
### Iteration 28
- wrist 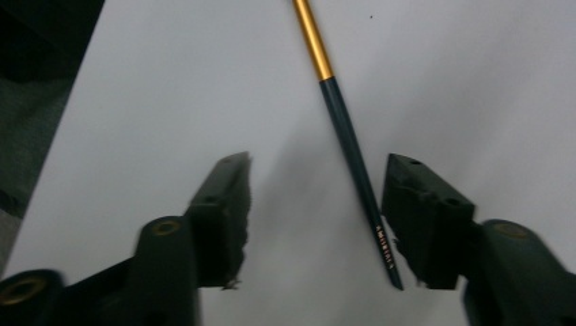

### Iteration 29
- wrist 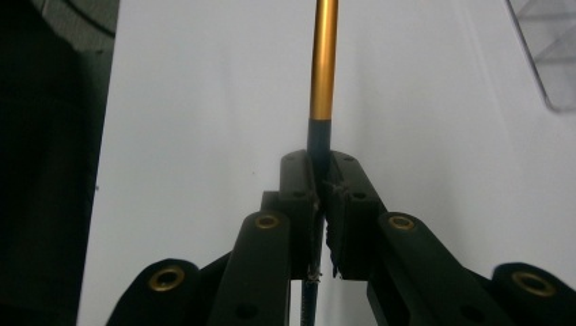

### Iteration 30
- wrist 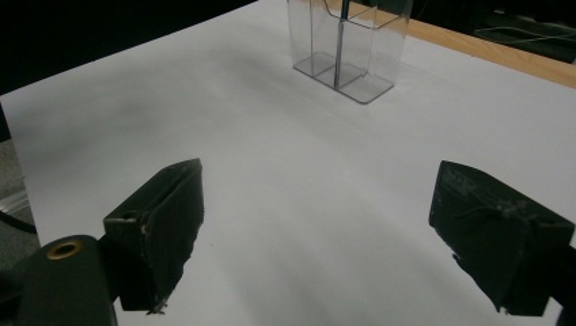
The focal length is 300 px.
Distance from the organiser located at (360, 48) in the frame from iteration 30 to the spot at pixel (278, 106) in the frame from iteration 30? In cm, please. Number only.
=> 11
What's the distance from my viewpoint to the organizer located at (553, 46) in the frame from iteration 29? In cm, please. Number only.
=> 20
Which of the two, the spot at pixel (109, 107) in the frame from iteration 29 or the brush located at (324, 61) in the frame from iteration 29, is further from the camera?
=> spot at pixel (109, 107) in the frame from iteration 29
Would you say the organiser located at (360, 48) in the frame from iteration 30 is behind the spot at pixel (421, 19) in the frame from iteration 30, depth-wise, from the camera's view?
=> No.
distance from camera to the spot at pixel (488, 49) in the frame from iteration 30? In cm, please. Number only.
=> 43
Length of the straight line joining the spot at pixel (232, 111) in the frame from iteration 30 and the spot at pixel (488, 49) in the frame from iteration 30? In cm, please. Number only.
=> 38
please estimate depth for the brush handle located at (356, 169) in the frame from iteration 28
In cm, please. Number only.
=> 13
